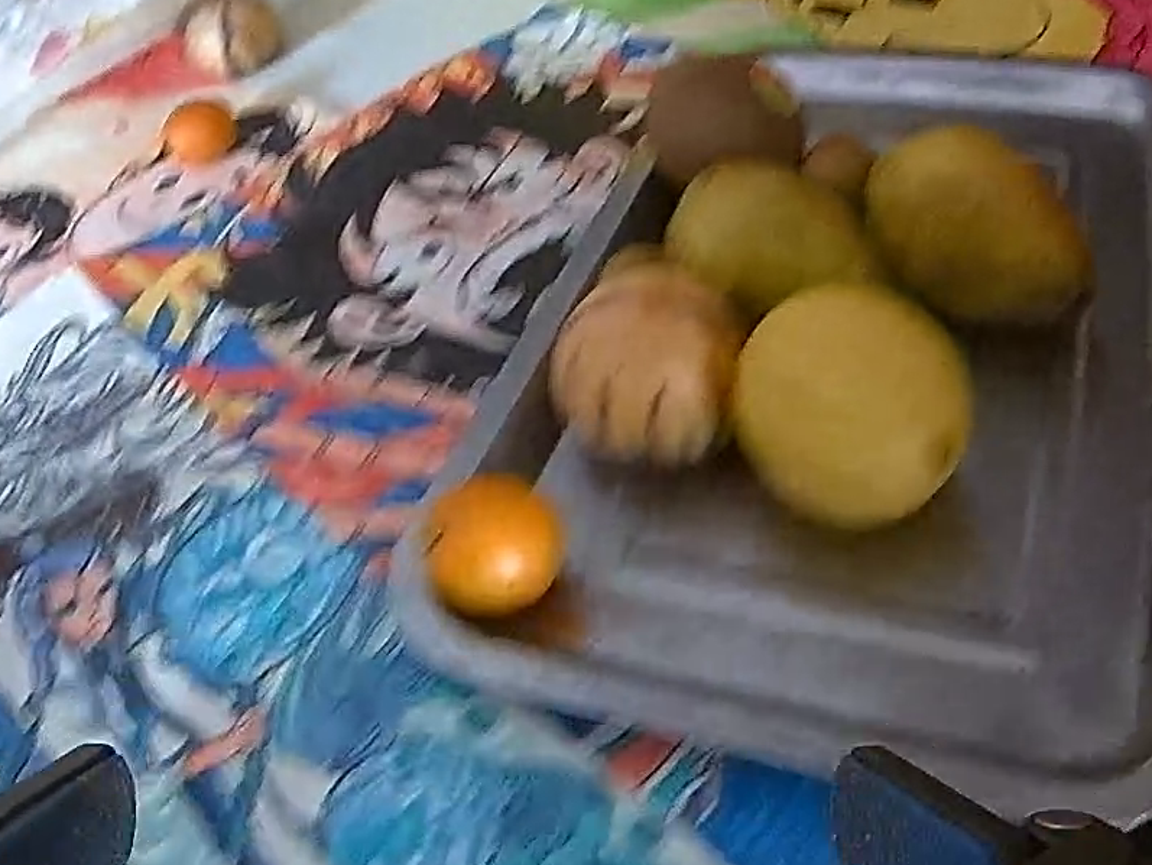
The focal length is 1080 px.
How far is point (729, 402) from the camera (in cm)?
27.1
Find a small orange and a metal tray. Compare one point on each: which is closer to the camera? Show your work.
Small orange: at (489, 538), depth ≈ 25.9 cm
Metal tray: at (1028, 637), depth ≈ 23.2 cm
Compare the depths: 23.2 < 25.9
Answer: metal tray
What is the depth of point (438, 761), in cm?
24.7
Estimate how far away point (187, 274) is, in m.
0.40
